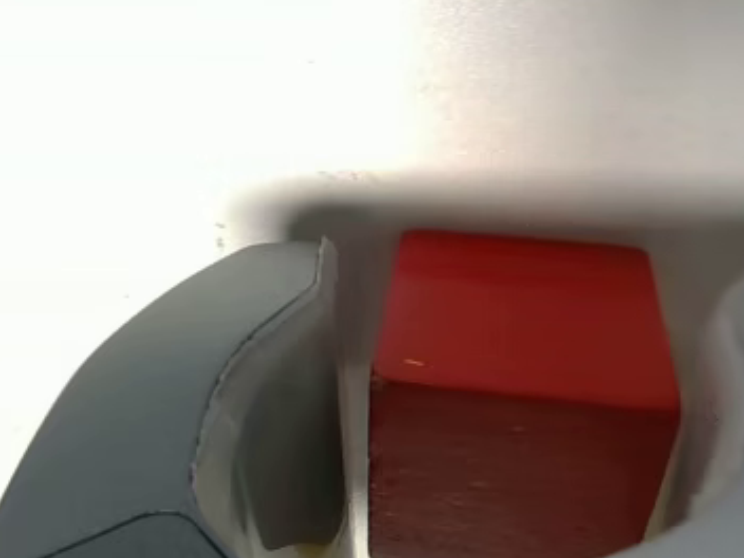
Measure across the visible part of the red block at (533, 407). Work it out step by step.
Actual size ~ 4.0 cm
Edge pixels: (370, 395), (678, 418)
Apparent size = sqrt((678 - 370)**2 + (418 - 395)**2) = 309 px
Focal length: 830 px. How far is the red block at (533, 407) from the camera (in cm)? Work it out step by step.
Depth = focal length * actual size / apparent size = 830 * 4.0 / 309 = 10.7 cm
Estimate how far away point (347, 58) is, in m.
0.124
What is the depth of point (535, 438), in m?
0.111
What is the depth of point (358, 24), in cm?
12.1
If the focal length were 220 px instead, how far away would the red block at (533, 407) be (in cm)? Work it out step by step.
Depth = focal length * actual size / apparent size = 220 * 4.0 / 309 = 2.8 cm
